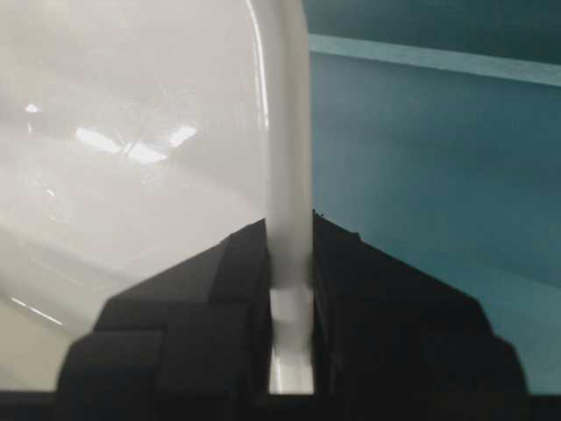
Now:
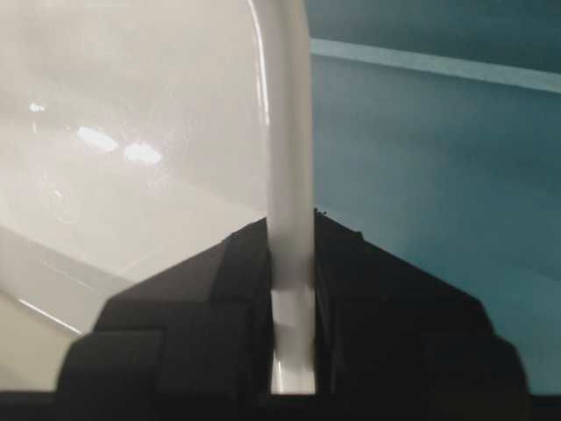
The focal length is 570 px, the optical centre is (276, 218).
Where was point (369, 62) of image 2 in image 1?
[312, 54]
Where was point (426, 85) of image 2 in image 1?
[373, 76]
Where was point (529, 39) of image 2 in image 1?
[478, 24]
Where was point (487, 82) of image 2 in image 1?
[437, 71]
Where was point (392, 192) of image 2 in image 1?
[346, 190]
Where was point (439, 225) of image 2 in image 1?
[397, 223]
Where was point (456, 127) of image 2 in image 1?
[407, 120]
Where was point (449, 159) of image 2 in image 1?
[402, 153]
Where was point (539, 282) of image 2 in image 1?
[502, 278]
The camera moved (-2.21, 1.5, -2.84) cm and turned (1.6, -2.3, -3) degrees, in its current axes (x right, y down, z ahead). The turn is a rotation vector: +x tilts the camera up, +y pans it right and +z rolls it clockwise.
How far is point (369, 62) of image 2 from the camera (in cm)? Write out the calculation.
In image 1: (312, 54)
Lens distortion: small
Without the rotation = (312, 54) rotated by (-1.6, 2.3, 3) degrees = (343, 73)
Disparity in x = 343 - 369 = -26 px
Pixels from centre = 343 - 276 = 67 px
Depth = (focal length * move right - pixels from centre * move ahead) / disparity = (570 * (-2.21) - 67 * (-2.84)) / (-26) = (-1259.7 - (-190.28)) / (-26) = -1069.42 / (-26) = 41.1 cm
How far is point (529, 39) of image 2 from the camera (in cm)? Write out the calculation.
In image 1: (478, 24)
Lens distortion: small
Without the rotation = (478, 24) rotated by (-1.6, 2.3, 3) degrees = (512, 50)
Disparity in x = 512 - 529 = -17 px
Pixels from centre = 512 - 276 = 236 px
Depth = (focal length * move right - pixels from centre * move ahead) / disparity = (570 * (-2.21) - 236 * (-2.84)) / (-17) = (-1259.7 - (-670.24)) / (-17) = -589.46 / (-17) = 34.7 cm
